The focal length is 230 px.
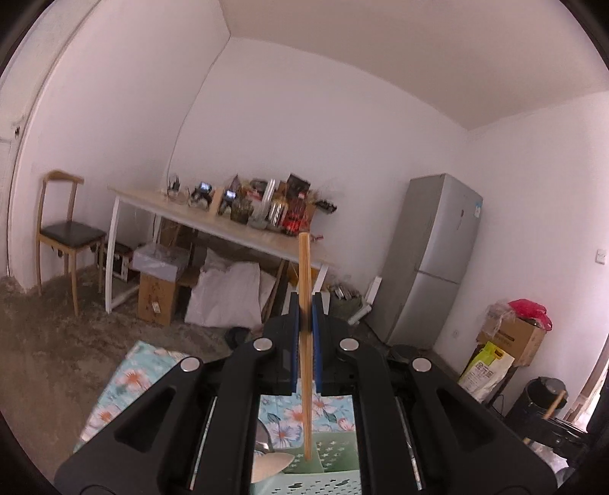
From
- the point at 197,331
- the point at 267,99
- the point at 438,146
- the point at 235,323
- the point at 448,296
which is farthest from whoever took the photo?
the point at 438,146

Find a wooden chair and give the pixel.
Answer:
(64,232)

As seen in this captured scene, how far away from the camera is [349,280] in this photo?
232.2cm

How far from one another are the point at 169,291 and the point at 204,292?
23.0cm

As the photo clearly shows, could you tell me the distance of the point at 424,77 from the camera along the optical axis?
5.973 ft

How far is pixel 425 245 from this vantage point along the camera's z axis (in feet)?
5.898

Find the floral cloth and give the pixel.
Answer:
(125,385)

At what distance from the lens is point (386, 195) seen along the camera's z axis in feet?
7.579

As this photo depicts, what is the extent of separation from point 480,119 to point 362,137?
64.92 inches

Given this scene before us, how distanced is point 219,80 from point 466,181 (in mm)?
3050

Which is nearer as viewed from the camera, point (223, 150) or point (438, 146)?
point (223, 150)

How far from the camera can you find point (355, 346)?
7.8 centimetres

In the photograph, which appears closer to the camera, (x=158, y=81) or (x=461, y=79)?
(x=158, y=81)

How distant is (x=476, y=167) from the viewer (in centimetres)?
209.2

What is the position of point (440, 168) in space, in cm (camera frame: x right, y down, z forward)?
(159.9, -87.8, 235.1)

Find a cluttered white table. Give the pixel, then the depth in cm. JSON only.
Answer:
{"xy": [213, 221], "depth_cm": 102.9}

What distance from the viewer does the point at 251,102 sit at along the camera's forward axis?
81.24 inches

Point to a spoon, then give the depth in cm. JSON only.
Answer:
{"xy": [262, 438], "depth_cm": 19.8}

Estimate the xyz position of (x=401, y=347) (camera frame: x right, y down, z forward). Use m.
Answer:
(0.721, 0.786, 1.531)

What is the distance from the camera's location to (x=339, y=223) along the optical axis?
2.271 metres

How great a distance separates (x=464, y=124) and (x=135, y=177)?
3780mm

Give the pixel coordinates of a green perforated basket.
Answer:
[334,453]

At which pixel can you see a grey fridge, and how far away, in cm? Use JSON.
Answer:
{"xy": [433, 259], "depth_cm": 178.8}
